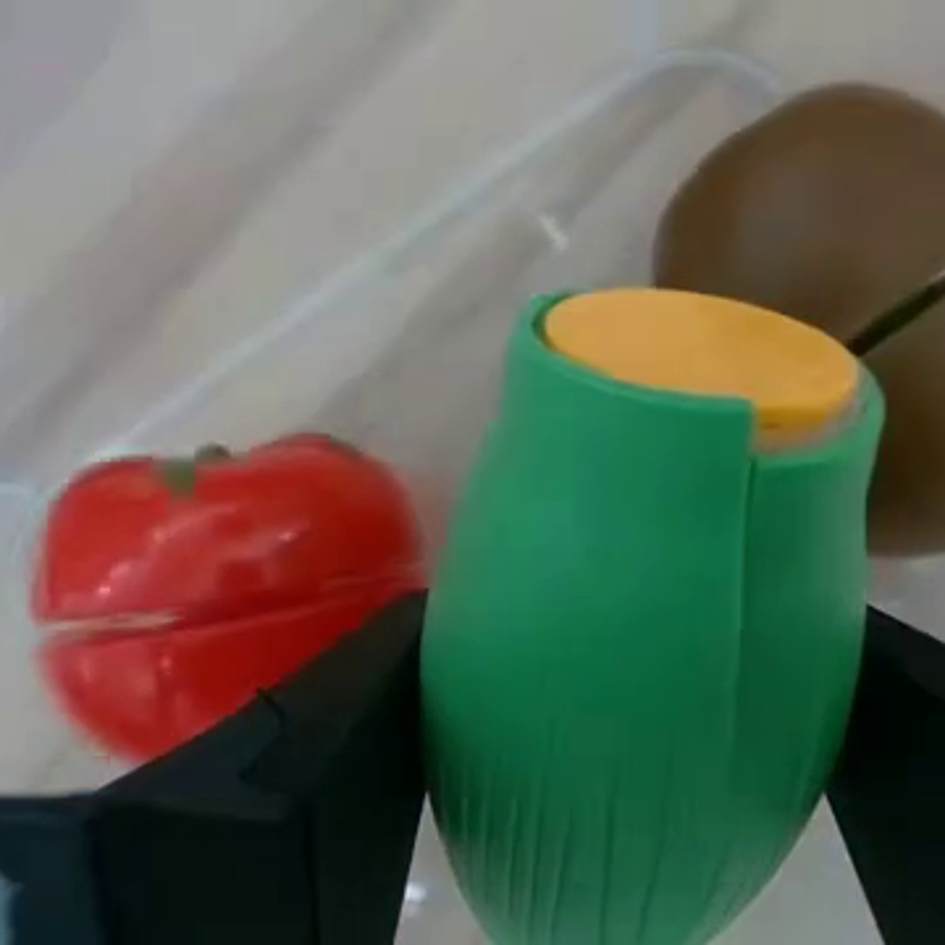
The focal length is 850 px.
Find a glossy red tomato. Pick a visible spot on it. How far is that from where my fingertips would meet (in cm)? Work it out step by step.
Where the fingertips would meet: at (617, 618), depth ≈ 10.9 cm
Glossy red tomato: at (224, 555), depth ≈ 11.3 cm
Forward = object depth - fingertip depth = 11.3 - 10.9 = 0.4 cm
Right of the fingertips ≈ -5.2 cm
Down from the fingertips ≈ -0.8 cm
Straight-line distance = √(forward² + right² + down²) = √(0.4² + (-5.2)² + (-0.8)²) = 5.3 cm
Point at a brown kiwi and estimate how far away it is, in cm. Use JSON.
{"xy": [854, 192], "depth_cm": 10.2}
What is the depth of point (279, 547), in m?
0.11
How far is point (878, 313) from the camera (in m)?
0.10
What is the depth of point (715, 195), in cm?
11.1
